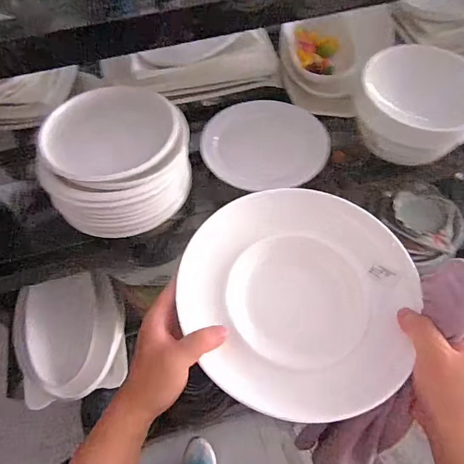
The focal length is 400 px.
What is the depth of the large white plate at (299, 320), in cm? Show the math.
Endpoints: (176, 304), (423, 304)
Physical size ≈ 26.2 cm
Size in the image = 423 − 176 = 247 px
Depth = focal length × physical size / size in the image = 400 × 26.2 / 247 = 42.4 cm
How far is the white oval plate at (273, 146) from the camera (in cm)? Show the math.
Endpoints: (199, 145), (330, 145)
Physical size ≈ 25.8 cm
Size in the image = 330 − 199 = 131 px
Depth = focal length × physical size / size in the image = 400 × 25.8 / 131 = 78.8 cm
